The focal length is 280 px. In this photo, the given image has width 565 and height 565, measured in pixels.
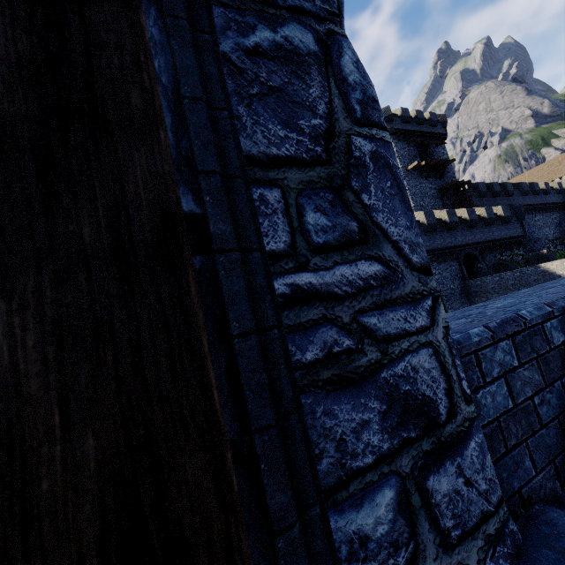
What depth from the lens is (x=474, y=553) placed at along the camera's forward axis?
1197mm

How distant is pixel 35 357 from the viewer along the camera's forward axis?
0.34 metres

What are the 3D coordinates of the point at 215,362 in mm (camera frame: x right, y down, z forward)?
(-134, 160, 567)

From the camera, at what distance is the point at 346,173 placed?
1.38 metres

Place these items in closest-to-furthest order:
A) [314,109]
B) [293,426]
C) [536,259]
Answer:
[293,426] < [314,109] < [536,259]

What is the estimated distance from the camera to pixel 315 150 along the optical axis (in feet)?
4.38

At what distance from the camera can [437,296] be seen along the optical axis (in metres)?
1.47

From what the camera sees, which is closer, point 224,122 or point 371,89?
point 224,122

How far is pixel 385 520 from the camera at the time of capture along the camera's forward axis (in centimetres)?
107

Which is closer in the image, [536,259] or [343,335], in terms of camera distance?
[343,335]

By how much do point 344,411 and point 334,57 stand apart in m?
1.78

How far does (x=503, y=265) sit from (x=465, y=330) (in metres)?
31.6

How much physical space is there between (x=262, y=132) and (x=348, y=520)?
1.56 meters

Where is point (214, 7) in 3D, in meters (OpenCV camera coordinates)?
(-0.31, -1.25, 1.28)

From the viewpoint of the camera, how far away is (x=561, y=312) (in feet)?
6.86

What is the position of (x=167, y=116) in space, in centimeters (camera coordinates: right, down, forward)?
(-26, -38, 65)

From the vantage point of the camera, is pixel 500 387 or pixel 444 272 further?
pixel 444 272

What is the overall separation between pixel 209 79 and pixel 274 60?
0.88m

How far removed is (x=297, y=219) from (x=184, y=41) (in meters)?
0.68

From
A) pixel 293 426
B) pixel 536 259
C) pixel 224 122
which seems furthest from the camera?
pixel 536 259

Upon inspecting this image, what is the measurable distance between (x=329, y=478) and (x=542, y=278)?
2719cm

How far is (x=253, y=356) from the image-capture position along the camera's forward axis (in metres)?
0.57

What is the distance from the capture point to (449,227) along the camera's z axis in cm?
2575
